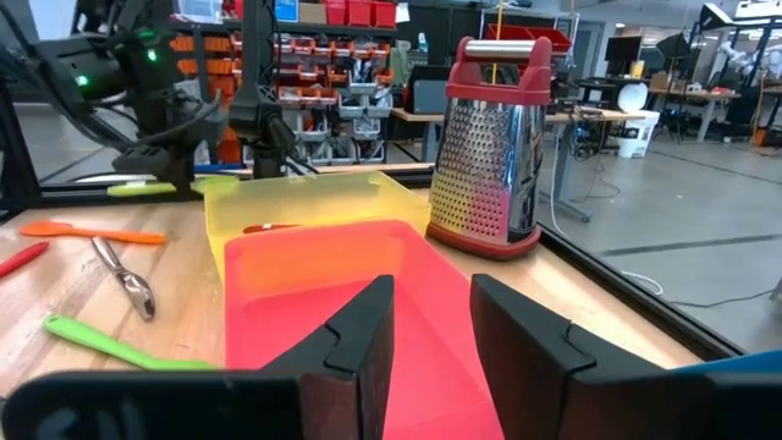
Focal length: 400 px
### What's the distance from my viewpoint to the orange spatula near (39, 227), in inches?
21 in

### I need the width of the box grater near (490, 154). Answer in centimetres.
13 cm

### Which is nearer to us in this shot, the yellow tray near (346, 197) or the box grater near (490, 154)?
the box grater

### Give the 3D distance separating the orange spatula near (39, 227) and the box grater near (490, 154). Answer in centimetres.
61 cm

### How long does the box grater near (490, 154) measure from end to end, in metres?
0.26 m

